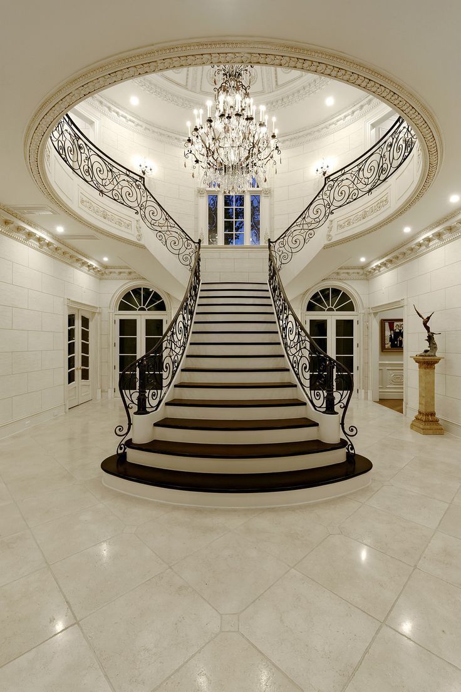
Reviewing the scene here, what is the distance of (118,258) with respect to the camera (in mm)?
6703

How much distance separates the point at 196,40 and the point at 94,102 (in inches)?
274

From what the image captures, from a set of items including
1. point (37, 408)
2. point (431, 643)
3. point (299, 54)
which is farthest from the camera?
point (37, 408)

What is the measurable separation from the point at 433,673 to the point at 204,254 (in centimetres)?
832

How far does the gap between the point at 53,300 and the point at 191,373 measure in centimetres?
375

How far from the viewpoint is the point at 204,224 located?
855cm

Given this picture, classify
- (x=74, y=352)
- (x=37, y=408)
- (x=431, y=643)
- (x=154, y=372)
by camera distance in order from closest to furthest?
(x=431, y=643) → (x=154, y=372) → (x=37, y=408) → (x=74, y=352)

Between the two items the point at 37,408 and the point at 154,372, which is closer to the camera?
the point at 154,372

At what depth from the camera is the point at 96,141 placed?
6.94 metres

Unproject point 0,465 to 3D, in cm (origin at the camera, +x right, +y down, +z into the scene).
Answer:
(-274, 142, 345)

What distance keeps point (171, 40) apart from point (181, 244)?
5.56 m

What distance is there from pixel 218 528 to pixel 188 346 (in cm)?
290

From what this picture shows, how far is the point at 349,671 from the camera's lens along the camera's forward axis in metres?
1.21

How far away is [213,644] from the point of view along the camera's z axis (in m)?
1.32

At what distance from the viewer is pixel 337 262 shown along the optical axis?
20.8 ft

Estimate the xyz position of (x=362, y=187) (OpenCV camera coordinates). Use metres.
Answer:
(2.55, -3.07, 5.60)

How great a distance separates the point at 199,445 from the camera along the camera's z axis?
2.92 m

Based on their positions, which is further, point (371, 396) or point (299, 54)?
point (371, 396)

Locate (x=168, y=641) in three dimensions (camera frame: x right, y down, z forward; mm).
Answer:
(-288, 1364, 1339)

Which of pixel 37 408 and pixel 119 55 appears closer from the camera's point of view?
pixel 119 55

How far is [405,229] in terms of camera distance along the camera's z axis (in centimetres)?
520

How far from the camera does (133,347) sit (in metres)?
7.96

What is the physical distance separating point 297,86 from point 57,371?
8.78 metres
